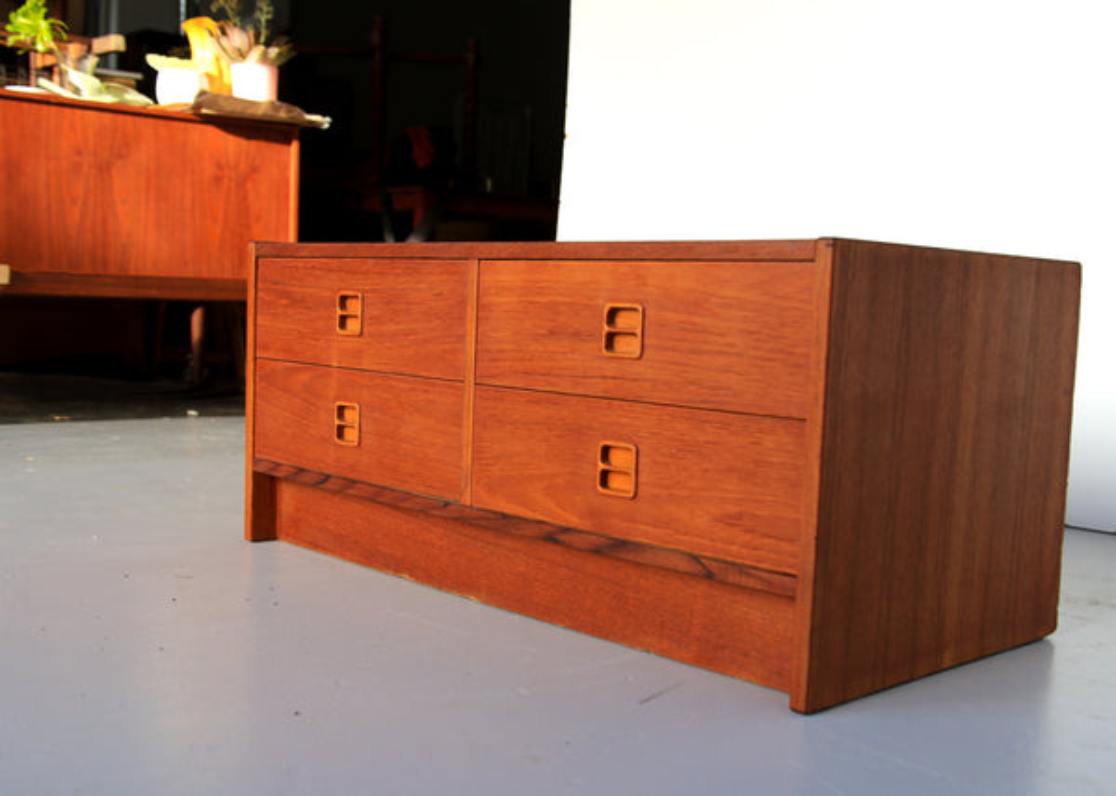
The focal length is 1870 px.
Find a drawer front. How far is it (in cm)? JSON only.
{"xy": [651, 331], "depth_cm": 192.7}
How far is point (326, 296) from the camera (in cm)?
233.1
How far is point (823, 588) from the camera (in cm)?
180.7
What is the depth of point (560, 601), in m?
2.072
